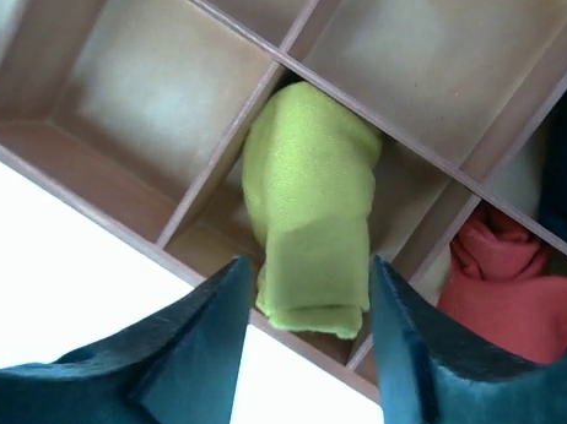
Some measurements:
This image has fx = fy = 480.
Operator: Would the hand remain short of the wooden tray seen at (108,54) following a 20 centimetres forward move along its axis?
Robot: no
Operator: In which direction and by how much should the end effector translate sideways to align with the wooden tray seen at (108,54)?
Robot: left: 9.0 centimetres
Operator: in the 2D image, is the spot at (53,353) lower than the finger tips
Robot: yes
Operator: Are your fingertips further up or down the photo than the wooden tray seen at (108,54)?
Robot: down
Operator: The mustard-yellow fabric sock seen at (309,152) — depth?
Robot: 16.9 centimetres
